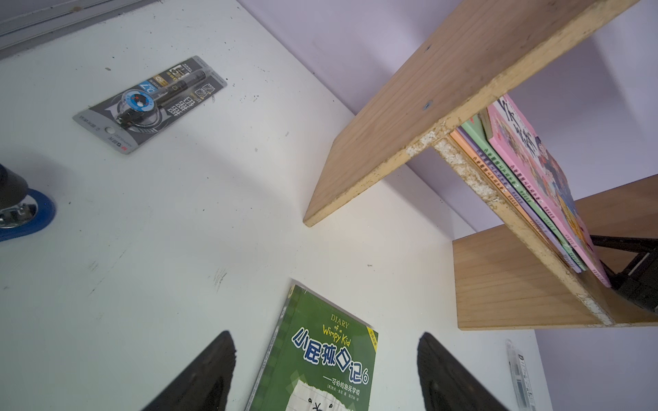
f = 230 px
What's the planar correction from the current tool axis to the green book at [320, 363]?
left 0.6 cm, down 18.8 cm
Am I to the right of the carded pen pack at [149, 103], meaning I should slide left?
yes
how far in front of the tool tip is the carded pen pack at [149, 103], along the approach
22.5 cm
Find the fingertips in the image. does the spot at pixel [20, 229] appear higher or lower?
higher
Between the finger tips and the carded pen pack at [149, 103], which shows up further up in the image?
the carded pen pack at [149, 103]
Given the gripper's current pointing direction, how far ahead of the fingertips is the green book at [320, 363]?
10.5 cm
